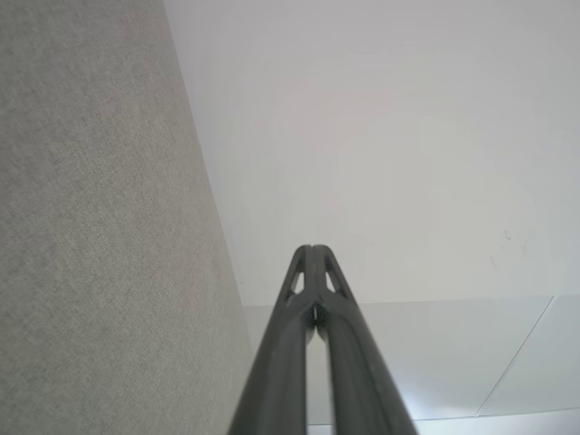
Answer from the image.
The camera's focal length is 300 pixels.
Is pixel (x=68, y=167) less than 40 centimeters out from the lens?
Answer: yes
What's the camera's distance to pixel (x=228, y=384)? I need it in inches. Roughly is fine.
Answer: 19 inches
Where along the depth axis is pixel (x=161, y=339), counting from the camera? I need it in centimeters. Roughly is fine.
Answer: 28 centimeters
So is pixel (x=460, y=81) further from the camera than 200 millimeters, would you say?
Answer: yes
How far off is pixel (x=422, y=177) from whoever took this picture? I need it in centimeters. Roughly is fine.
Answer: 55 centimeters
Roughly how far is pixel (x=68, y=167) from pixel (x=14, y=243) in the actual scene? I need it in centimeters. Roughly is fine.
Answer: 5 centimeters
